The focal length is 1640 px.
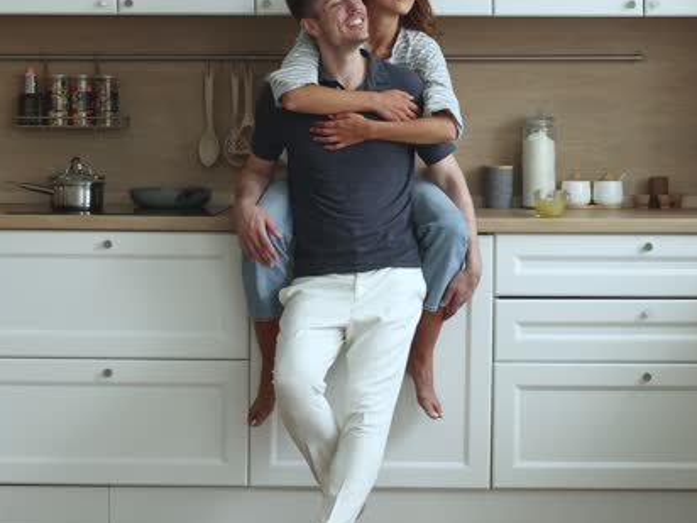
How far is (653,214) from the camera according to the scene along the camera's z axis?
4433 mm

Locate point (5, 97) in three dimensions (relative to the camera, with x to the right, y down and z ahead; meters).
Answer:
(-1.02, -0.49, 4.90)

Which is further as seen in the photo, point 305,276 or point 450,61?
point 450,61

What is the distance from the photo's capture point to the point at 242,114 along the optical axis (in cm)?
480

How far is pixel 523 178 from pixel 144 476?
1.37m

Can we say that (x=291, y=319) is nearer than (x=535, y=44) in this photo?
Yes

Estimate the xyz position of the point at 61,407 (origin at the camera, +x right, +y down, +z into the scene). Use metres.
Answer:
(-0.75, 0.38, 4.30)

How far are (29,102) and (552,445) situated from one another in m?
1.82

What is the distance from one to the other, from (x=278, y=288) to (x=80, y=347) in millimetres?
567

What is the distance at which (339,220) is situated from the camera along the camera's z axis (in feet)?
13.2

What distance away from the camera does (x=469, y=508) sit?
4.30 metres

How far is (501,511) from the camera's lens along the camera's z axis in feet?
14.1

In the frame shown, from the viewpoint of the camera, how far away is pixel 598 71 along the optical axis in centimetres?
475

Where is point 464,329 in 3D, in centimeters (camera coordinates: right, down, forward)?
(30, 17, 421)

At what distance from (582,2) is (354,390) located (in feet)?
4.13

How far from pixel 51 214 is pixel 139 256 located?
28cm

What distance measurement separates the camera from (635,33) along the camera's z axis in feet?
15.5

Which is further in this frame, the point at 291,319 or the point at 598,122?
the point at 598,122

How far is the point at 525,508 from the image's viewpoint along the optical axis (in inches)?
169

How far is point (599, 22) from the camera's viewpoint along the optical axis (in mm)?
4718

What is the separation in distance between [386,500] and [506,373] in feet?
1.54
